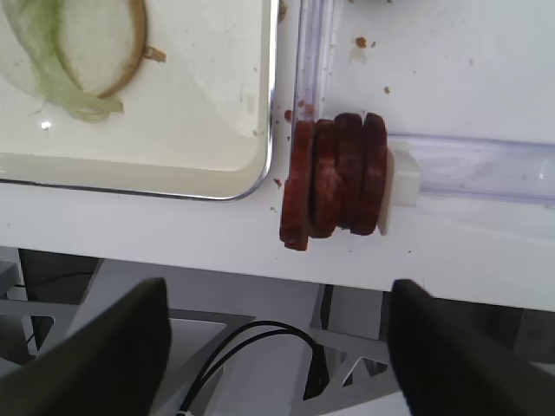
Query: gripper has to go left to reach the tray at (192, 138)?
1: Yes
2: No
Result: 1: Yes
Query: How far should the fingers shift up or down, in the wrist frame, to be in line with the tray at (192, 138)?
Result: 1.3 centimeters up
Query: How far should the end effector advance along its axis to be level with the tray at (192, 138)?
1: 14.7 centimeters
2: 1.5 centimeters
3: 3.3 centimeters
4: 6.9 centimeters
Result: 1: 14.7 centimeters
